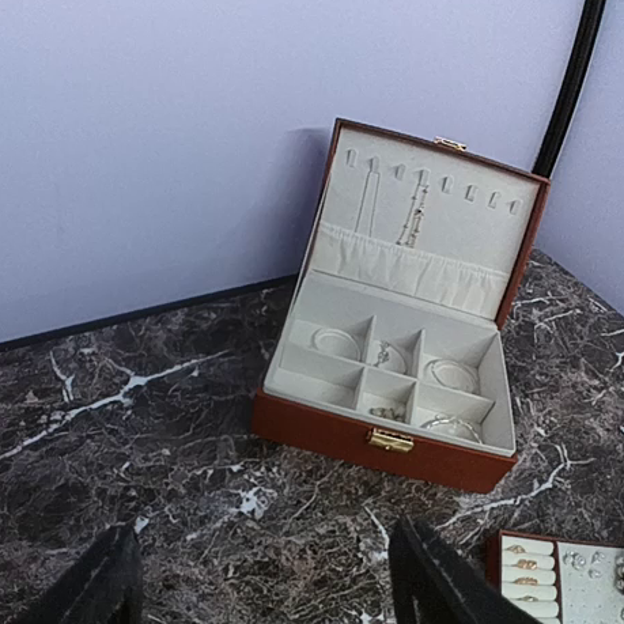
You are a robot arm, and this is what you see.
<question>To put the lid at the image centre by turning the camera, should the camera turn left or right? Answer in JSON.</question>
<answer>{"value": "right"}</answer>
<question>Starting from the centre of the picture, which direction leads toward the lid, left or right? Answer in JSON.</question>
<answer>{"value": "right"}</answer>
